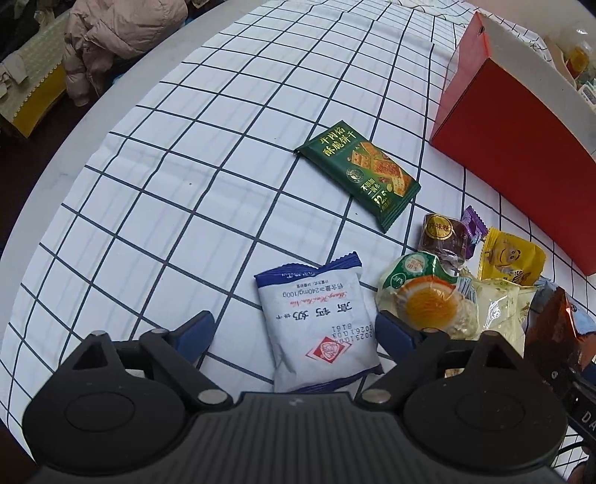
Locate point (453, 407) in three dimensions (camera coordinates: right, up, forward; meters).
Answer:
(0.037, -0.037, 0.049)

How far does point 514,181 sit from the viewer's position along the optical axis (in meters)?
0.19

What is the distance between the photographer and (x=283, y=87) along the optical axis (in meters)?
0.23

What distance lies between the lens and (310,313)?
0.15 meters

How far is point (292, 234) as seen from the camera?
17.9cm

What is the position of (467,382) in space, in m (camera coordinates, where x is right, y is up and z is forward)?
(0.045, -0.035, 0.057)

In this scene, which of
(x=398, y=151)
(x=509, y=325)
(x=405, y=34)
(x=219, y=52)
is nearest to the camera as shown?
(x=509, y=325)

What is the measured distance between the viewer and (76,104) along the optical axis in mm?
715

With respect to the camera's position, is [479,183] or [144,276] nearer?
[144,276]

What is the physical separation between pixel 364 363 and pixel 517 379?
0.308 feet

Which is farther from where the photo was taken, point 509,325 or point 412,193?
point 412,193

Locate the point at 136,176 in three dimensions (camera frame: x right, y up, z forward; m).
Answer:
(-0.120, 0.054, 0.182)

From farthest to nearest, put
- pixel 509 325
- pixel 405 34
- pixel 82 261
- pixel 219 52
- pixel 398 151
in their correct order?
pixel 405 34 > pixel 219 52 > pixel 398 151 > pixel 82 261 > pixel 509 325

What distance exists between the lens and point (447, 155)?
0.22 metres

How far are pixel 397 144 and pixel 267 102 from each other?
11.8 centimetres

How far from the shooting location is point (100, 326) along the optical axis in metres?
0.14

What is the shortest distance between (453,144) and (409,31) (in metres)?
0.29

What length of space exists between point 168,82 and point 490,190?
1.092ft

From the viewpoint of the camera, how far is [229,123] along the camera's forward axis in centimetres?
20.6

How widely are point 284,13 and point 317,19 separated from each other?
49 millimetres

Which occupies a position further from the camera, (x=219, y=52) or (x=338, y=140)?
(x=219, y=52)

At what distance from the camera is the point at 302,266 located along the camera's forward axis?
168 millimetres

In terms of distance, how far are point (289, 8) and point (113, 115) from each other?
0.30 metres
